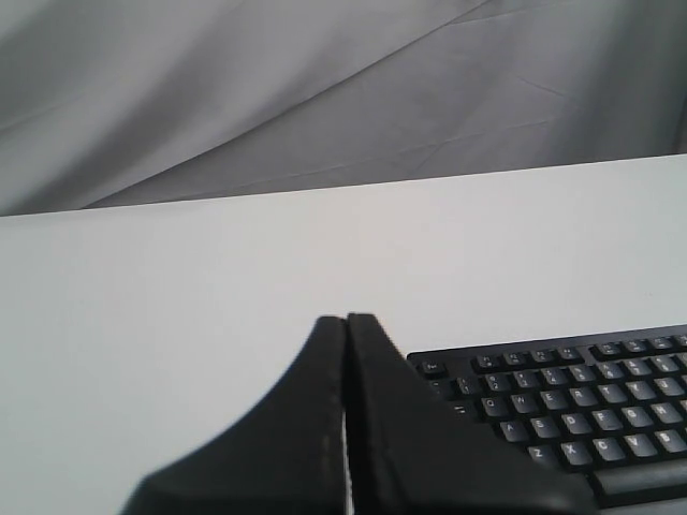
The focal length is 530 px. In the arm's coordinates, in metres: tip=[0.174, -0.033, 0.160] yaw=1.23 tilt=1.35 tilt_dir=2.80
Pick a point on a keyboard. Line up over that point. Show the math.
Keyboard: pixel (593, 405)
Going straight down, the gripper lands: below the image
Offset right in the image ~ 0.150 m
Offset up in the image ~ 0.135 m
Image right, in the arm's axes = (cos(yaw), sin(yaw)) = (cos(1.23), sin(1.23)) = (0.334, 0.942)
Image up, in the arm's axes = (-sin(yaw), cos(yaw)) = (-0.942, 0.334)
Move = offset right * image right + offset up * image up = 0.150 * (0.334, 0.942) + 0.135 * (-0.942, 0.334) = (-0.077, 0.186) m
New position = tip + move = (0.174, -0.033) + (-0.077, 0.186) = (0.097, 0.153) m
Distance to move = sqrt((-0.077)**2 + 0.186**2) = 0.201 m
Already lined up (within 0.02 m)? 0.201 >= 0.02, so no
